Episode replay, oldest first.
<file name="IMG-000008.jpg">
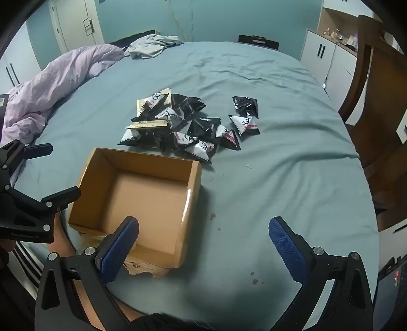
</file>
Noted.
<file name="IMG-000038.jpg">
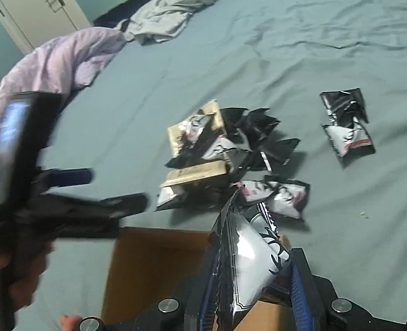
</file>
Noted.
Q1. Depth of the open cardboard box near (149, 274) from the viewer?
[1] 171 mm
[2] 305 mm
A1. 2

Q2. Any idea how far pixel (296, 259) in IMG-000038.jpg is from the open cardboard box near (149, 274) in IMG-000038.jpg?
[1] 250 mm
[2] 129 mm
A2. 1

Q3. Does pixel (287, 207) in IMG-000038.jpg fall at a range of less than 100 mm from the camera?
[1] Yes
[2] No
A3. 2

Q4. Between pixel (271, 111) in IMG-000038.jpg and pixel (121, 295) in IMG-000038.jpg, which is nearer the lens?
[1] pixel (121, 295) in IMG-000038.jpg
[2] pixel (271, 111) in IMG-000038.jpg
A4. 1

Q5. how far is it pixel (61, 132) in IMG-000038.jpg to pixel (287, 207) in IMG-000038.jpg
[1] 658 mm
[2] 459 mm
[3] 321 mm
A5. 1

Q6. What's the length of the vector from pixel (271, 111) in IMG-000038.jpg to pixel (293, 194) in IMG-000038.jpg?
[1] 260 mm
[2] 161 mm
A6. 2

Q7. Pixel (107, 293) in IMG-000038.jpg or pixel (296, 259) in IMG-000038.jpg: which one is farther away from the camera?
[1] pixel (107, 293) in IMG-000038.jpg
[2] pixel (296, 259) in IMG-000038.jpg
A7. 1

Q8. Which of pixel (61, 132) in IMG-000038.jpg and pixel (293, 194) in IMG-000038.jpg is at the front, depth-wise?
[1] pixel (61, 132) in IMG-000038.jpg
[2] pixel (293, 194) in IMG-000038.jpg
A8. 2

